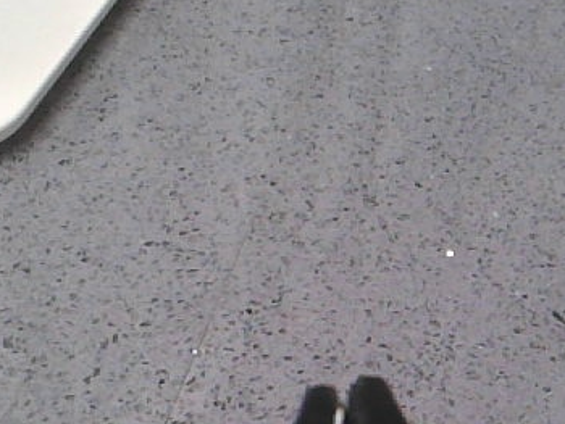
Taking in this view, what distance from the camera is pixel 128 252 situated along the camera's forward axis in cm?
28.7

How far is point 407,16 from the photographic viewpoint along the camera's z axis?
0.410 metres

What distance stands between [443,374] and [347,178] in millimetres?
95

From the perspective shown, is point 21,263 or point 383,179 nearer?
point 21,263

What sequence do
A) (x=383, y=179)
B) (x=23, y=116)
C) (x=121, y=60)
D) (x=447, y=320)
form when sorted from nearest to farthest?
(x=447, y=320), (x=23, y=116), (x=383, y=179), (x=121, y=60)

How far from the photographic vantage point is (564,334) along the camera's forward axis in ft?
0.948

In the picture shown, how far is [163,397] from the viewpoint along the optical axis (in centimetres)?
25.3

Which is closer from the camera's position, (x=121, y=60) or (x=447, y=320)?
(x=447, y=320)

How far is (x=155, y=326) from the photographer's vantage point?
26.9 cm

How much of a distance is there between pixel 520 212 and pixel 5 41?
22.9cm

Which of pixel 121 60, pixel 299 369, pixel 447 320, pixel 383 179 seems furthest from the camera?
pixel 121 60

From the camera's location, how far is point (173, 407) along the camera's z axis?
251 mm

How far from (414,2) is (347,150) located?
125 millimetres

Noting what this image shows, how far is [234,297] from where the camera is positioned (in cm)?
28.1

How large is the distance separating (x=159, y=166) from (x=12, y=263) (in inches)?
2.67

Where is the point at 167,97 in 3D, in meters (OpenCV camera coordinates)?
(-0.049, -0.049, 0.343)

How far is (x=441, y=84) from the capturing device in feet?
1.236

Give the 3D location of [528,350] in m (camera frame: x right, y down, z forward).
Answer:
(0.089, 0.050, 0.282)

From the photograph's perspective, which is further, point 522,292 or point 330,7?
point 330,7

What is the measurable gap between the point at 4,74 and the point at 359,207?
0.154 metres

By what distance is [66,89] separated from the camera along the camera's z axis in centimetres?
33.8

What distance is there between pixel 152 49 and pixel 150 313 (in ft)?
0.463

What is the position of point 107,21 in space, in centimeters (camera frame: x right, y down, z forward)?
(-7.9, -8.6, 37.1)
